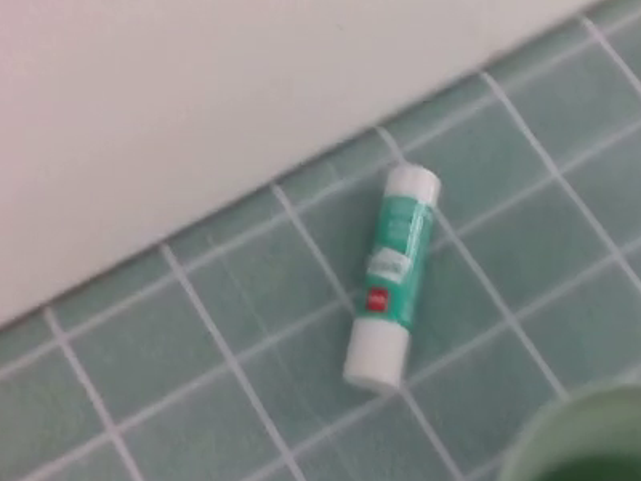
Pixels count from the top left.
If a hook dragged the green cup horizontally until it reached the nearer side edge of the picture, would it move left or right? Right.
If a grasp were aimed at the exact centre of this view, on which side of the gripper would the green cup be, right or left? Right.
